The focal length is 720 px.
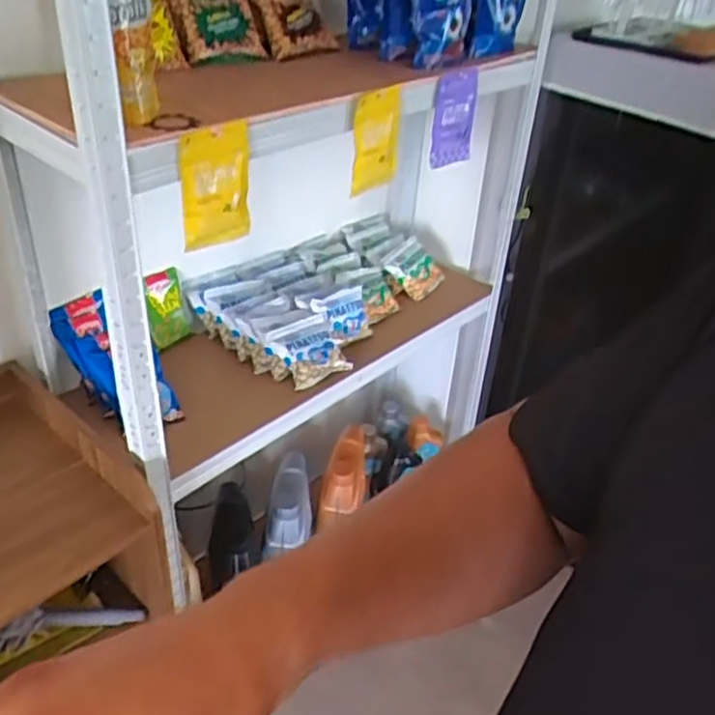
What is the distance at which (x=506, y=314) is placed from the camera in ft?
5.662

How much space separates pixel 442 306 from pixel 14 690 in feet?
4.654

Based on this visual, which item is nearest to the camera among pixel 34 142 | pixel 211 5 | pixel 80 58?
pixel 80 58

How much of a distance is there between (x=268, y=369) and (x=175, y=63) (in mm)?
624

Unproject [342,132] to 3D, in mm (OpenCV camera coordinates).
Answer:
(-21, -322, 1036)

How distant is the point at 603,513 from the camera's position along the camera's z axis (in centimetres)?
30.0

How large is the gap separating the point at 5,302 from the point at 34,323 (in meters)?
0.056

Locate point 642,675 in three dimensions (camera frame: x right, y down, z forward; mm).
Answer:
(94, 105, 238)

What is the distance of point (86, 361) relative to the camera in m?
1.205

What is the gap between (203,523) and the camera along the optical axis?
1.622 metres

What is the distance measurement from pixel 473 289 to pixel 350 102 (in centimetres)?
72.7

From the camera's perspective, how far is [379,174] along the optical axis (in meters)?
1.107

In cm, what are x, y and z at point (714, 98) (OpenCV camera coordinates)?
(59.8, -43.4, 120.9)

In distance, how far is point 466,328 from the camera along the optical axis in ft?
5.054

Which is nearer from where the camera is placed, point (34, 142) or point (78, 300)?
point (34, 142)

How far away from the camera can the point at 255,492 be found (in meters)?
1.689

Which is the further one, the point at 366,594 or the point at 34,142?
the point at 34,142

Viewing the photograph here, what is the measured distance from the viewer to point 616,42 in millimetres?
1359

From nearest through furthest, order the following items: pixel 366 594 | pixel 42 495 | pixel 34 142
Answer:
1. pixel 366 594
2. pixel 34 142
3. pixel 42 495

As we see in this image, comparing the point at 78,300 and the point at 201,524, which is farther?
the point at 201,524

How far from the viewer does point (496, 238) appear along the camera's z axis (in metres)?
1.581

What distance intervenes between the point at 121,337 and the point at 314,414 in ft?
2.504

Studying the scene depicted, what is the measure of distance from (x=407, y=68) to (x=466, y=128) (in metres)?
0.147
